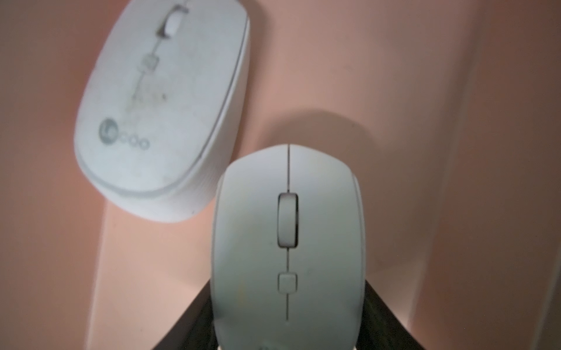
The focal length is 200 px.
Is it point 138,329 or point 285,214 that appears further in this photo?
point 138,329

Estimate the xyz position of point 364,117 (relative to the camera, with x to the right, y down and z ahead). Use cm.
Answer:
(4.0, -2.6, 9.8)

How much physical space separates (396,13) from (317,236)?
10.5cm

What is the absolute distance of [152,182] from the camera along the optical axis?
0.235 ft

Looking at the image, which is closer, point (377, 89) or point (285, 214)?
point (285, 214)

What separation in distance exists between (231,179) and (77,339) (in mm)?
127

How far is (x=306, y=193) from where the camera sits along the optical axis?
0.232 feet

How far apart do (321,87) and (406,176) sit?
60mm

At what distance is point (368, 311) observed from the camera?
0.240 feet

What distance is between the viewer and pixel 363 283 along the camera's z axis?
0.070 metres

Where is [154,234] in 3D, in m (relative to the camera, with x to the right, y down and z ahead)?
(-0.070, 0.031, 0.106)

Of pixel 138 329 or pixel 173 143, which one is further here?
pixel 138 329

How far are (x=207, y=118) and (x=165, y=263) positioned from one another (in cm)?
8.2

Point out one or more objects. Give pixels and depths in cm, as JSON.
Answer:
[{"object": "white mouse", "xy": [161, 111], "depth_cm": 7.1}, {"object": "pink tray", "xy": [425, 91], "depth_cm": 9.6}]

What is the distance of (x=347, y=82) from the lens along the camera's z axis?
9.7cm

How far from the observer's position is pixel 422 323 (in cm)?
9.7

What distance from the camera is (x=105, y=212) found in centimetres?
10.6

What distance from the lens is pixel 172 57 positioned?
74mm
